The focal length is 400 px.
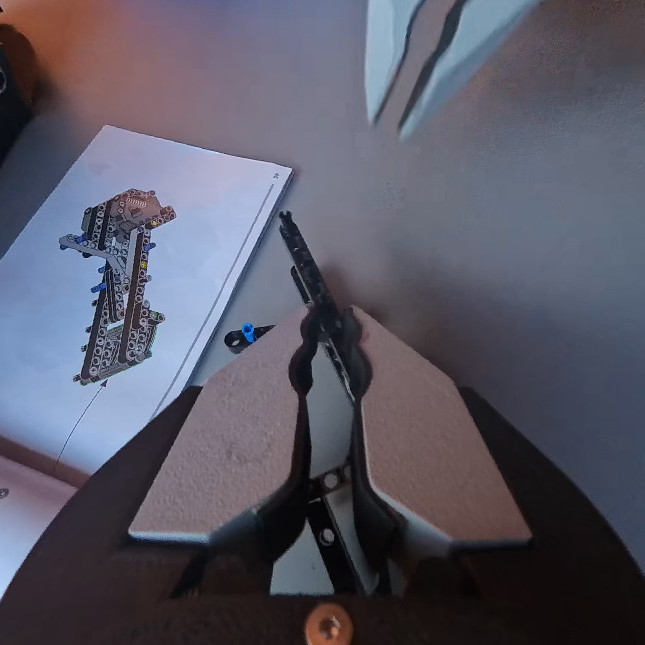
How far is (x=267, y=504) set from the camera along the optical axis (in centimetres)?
6.7

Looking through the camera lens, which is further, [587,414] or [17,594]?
[587,414]

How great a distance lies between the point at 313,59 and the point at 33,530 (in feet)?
1.018

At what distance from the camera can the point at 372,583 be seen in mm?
149

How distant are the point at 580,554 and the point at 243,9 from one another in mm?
386

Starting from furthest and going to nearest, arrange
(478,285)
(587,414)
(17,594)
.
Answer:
(478,285) > (587,414) > (17,594)

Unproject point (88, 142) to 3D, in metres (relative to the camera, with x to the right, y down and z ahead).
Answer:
(-0.144, -0.109, 0.263)

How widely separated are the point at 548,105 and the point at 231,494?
306 mm

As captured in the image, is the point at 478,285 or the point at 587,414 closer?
the point at 587,414

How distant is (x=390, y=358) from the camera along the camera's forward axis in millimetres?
104

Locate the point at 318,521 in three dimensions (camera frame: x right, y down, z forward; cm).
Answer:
(-0.1, 7.5, 14.6)

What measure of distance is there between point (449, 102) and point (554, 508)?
0.892 feet

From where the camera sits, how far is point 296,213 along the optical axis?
0.234m

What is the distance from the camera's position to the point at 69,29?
315 millimetres

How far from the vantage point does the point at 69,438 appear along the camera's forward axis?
0.583 feet

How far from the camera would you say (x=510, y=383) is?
18.5 cm

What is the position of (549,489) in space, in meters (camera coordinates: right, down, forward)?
(0.040, 0.030, 0.068)

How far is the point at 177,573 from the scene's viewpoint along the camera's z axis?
0.057m

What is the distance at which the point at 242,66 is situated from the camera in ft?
0.957

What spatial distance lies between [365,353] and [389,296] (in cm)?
10.7

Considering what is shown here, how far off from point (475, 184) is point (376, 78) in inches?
4.09

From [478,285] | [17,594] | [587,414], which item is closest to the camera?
[17,594]
